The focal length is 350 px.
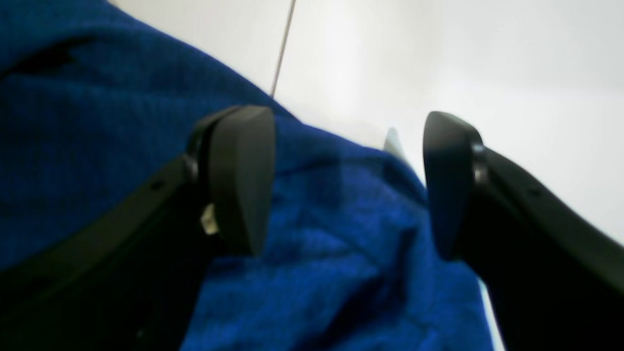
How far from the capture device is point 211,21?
14.1 centimetres

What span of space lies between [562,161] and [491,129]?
0.041 meters

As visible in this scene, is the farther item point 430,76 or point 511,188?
point 430,76

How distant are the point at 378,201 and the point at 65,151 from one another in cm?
12.2

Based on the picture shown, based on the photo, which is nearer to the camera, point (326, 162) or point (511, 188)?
point (511, 188)

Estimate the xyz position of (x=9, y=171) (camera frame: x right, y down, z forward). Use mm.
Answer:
(-115, -2, 141)

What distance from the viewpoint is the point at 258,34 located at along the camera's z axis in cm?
14.2

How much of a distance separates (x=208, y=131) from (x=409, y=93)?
95 mm

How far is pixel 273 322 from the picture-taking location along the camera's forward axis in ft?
0.542

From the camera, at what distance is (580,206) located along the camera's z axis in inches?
6.32

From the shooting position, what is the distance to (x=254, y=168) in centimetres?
9.4

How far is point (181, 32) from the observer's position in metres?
0.142

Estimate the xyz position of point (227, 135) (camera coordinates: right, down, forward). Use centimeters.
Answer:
(-2.0, -0.9, 8.3)

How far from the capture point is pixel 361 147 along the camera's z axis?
143 mm

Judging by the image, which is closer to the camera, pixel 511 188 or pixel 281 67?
pixel 511 188

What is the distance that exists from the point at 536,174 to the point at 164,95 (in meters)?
0.168

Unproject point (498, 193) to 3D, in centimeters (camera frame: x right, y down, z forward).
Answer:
(4.2, 0.4, 7.4)

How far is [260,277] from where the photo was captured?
160 mm

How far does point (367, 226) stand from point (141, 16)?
0.411 feet

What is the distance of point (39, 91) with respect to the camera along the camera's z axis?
0.425 feet

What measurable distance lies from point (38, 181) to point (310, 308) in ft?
0.400
